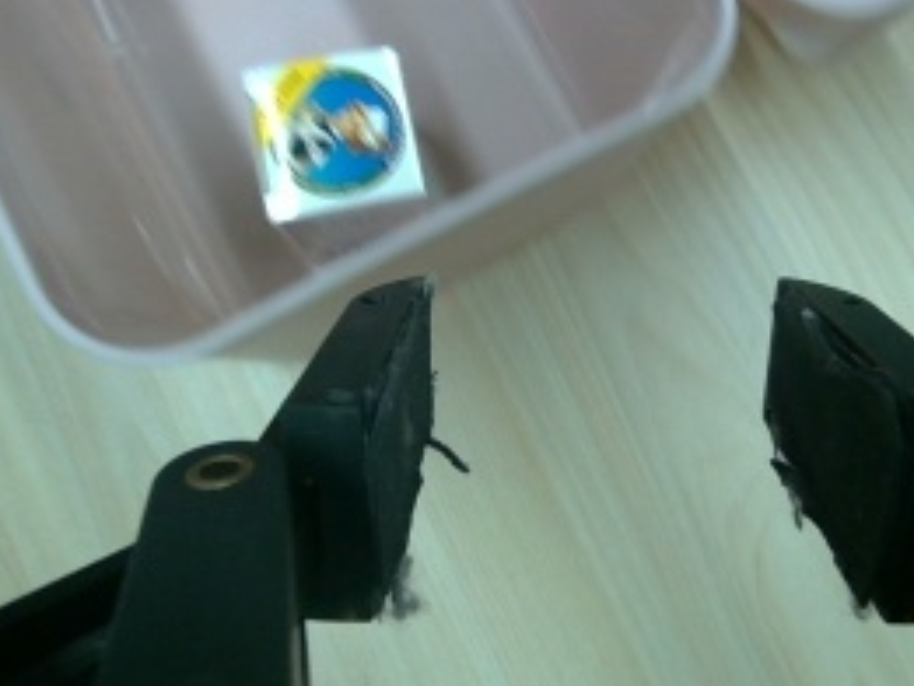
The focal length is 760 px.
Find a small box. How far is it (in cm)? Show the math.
Location: (330, 124)
Edges: (256, 147), (408, 118)
Size in the image = √((408 − 256)² + (147 − 118)²) = 155 px
Physical size ≈ 4.8 cm
Distance = focal length × physical size / size in the image = 760 × 4.8 / 155 = 23.5 cm
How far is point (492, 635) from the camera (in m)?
0.262
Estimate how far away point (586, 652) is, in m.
0.264
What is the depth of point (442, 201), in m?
0.278
